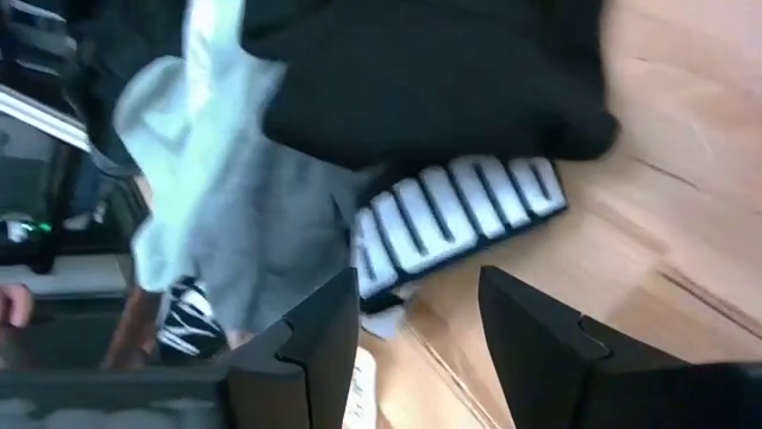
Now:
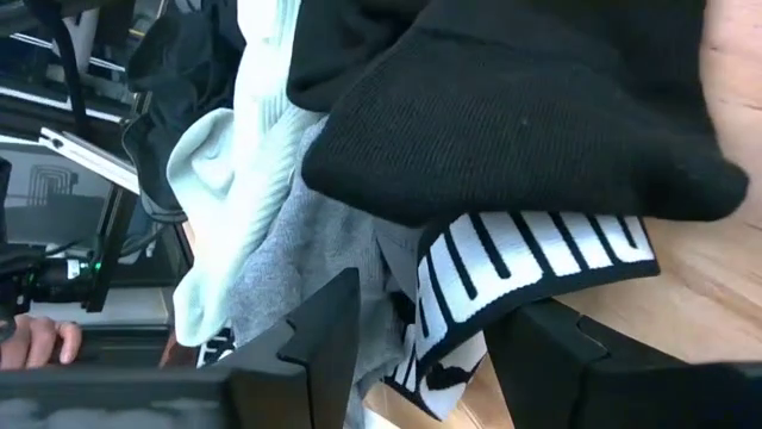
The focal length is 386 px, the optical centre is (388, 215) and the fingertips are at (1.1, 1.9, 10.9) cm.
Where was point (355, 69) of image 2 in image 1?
[306, 19]
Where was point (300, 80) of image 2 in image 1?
[254, 28]
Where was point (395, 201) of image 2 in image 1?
[342, 150]
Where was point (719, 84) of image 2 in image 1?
[617, 40]
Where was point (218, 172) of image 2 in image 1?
[172, 122]
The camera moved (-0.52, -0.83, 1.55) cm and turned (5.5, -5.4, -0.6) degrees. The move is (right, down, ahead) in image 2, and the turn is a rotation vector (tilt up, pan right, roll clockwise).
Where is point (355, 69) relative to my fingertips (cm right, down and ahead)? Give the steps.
Match in image 1: (306, 19)
Lens distortion: small
Without the rotation = (306, 19) rotated by (-5.5, 5.4, 0.6) degrees = (348, 65)
Parallax in x = 348 - 355 = -7 px, too small to triangulate
Depth ≈ 16.5 cm
Right of the camera = (x - centre x) × depth / focal length = (355 - 388) × 16.5 / 386 = -1.4 cm
Down from the camera = (y - centre y) × depth / focal length = (69 - 215) × 16.5 / 386 = -6.2 cm
Offset = (right, down, depth) - fingertips = (-1.4, -6.2, 16.5) - (1.1, 1.9, 10.9) = (-2.5, -8.1, 5.6) cm
Between the fingers? no
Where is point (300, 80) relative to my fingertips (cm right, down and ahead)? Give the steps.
Match in image 1: (254, 28)
Lens distortion: small
Without the rotation = (254, 28) rotated by (-5.5, 5.4, 0.6) degrees = (300, 75)
Parallax in y = 75 - 80 = -5 px, too small to triangulate
Depth ≈ 17.9 cm
Right of the camera = (x - centre x) × depth / focal length = (300 - 388) × 17.9 / 386 = -4.1 cm
Down from the camera = (y - centre y) × depth / focal length = (80 - 215) × 17.9 / 386 = -6.3 cm
Offset = (right, down, depth) - fingertips = (-4.1, -6.3, 17.9) - (1.1, 1.9, 10.9) = (-5.2, -8.2, 7.0) cm
Between the fingers? no
